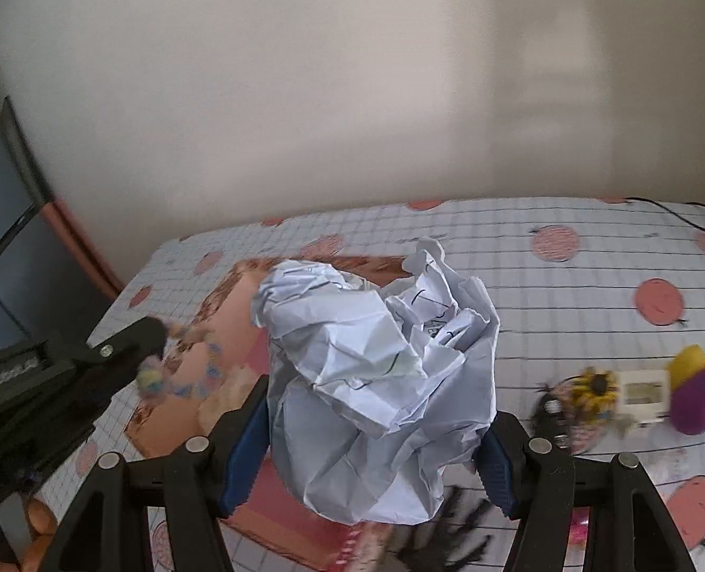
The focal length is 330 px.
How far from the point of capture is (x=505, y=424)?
0.083 meters

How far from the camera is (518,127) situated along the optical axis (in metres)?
0.401

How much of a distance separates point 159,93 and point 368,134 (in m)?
0.453

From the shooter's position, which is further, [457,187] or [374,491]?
[457,187]

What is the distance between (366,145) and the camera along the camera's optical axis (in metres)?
0.494

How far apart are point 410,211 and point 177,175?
0.524 meters

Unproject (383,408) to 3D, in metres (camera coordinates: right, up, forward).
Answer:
(0.008, -0.033, 0.084)

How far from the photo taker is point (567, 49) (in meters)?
0.288

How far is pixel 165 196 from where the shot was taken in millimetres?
686

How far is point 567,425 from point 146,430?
392mm

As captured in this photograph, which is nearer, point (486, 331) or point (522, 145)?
point (486, 331)

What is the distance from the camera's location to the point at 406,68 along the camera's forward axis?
15.22 inches

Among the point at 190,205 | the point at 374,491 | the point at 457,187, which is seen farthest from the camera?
the point at 190,205

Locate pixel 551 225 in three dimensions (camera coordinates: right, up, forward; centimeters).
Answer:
(28.0, 8.4, 39.2)

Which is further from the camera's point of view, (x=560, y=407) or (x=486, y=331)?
(x=560, y=407)

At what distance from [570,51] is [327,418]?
523 millimetres

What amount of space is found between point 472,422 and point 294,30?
0.525 meters

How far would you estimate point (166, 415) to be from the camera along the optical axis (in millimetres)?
295

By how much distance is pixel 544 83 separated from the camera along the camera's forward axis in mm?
340

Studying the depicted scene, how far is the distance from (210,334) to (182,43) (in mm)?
524

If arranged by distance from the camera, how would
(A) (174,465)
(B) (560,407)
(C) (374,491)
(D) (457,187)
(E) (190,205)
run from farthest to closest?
(E) (190,205), (D) (457,187), (B) (560,407), (C) (374,491), (A) (174,465)

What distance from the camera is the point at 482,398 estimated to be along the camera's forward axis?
0.280 feet

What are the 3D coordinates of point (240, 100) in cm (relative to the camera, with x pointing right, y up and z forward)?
(-19.9, 32.3, 47.8)
